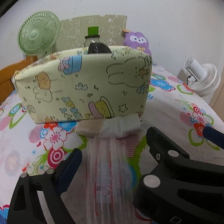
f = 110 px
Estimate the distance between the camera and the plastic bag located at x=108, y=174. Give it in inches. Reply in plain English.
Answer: The plastic bag located at x=108, y=174 sits about 4 inches away.
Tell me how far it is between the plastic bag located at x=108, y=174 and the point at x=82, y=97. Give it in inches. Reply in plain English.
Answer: Estimated: 4 inches.
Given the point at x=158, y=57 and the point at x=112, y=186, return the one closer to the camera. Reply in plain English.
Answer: The point at x=112, y=186 is closer.
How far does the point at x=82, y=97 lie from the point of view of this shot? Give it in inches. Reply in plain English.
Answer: Looks like 5 inches.
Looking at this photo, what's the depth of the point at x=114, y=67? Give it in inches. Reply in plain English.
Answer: 4 inches, roughly.
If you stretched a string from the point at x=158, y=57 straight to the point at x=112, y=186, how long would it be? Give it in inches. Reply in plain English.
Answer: Around 29 inches, point to point.
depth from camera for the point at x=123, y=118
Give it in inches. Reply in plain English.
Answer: Estimated at 6 inches.
